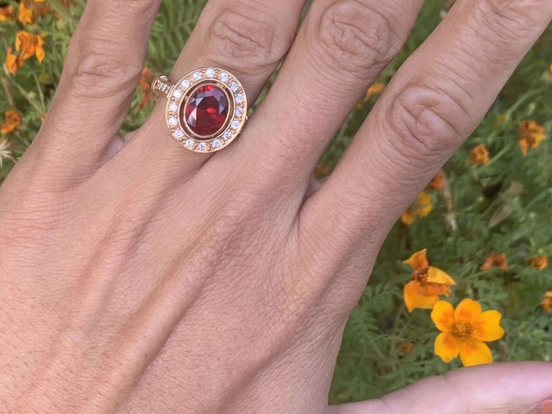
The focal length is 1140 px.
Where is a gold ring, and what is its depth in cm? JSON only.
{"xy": [203, 107], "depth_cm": 25.1}
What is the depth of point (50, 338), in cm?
24.8
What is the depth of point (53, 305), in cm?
25.1
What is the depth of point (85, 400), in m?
0.243
